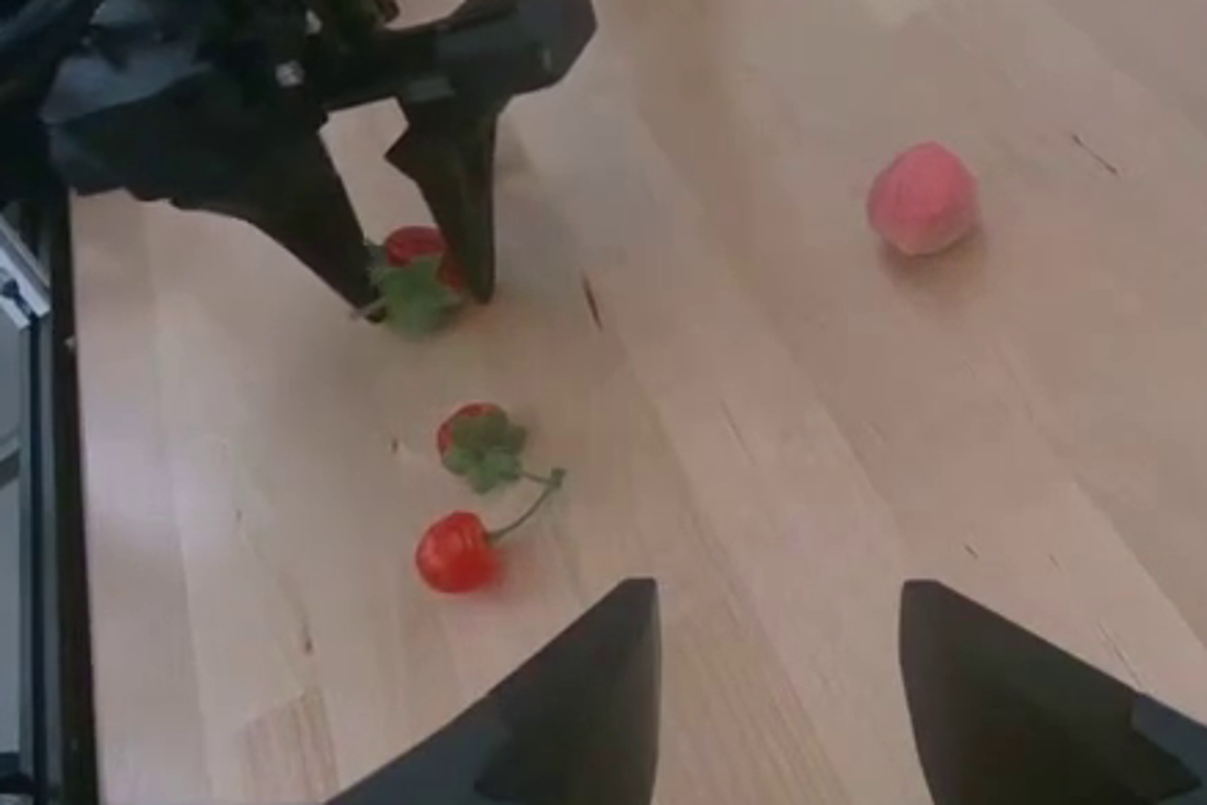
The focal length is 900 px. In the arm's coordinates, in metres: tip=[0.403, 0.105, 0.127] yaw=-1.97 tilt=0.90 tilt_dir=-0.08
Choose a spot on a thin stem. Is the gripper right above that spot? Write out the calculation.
Thin stem: pixel (555, 481)
Spot straight below the gripper: (961, 788)
Offset right in the picture ≈ -0.119 m
Offset up in the picture ≈ 0.103 m
Picture right, in the arm's axes = (cos(yaw), sin(yaw)) = (cos(-1.97), sin(-1.97)) = (-0.389, -0.921)
Picture up, in the arm's axes = (-sin(yaw), cos(yaw)) = (0.921, -0.389)
Move = offset right × picture right + offset up × picture up = -0.119 × (-0.389, -0.921) + 0.103 × (0.921, -0.389) = (0.141, 0.070) m
New position = tip + move = (0.403, 0.105) + (0.141, 0.070) = (0.544, 0.175) m
Distance to move = √(0.141² + 0.070²) = 0.157 m
Lined up (within 0.02 m)? 0.157 ≥ 0.02, so no
